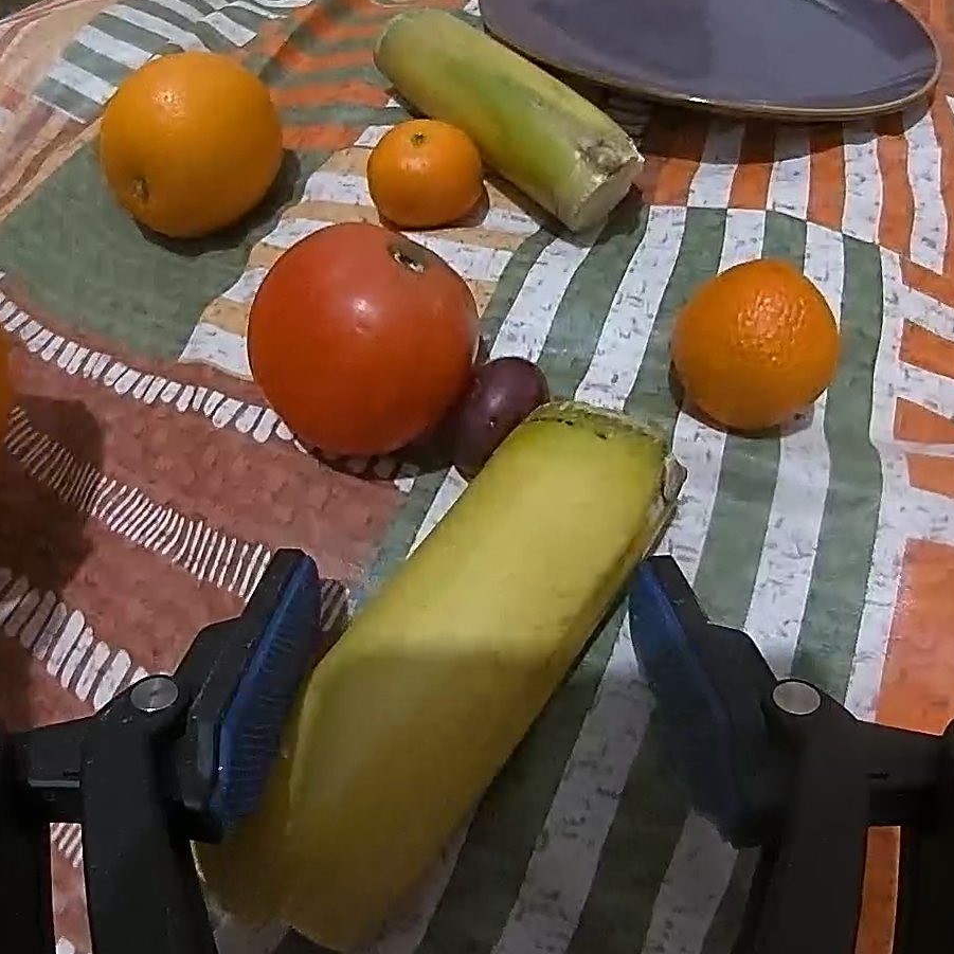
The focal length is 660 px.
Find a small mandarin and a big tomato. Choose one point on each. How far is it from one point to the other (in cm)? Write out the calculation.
Small mandarin: pixel (425, 173), depth ≈ 17.5 cm
Big tomato: pixel (361, 342), depth ≈ 12.1 cm
Gap in the image plane ≈ 5.4 cm
Depth gap = 17.5 - 12.1 = 5.4 cm
Straight-line distance = sqrt(gap in the image plane^2 + depth gap^2) = sqrt(5.4^2 + 5.4^2) = 7.6 cm
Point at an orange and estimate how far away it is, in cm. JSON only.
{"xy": [192, 144], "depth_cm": 17.7}
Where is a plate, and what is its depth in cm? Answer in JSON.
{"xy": [714, 17], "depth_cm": 22.4}
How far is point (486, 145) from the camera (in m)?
0.18
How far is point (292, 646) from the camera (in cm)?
9.6
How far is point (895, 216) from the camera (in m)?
0.16
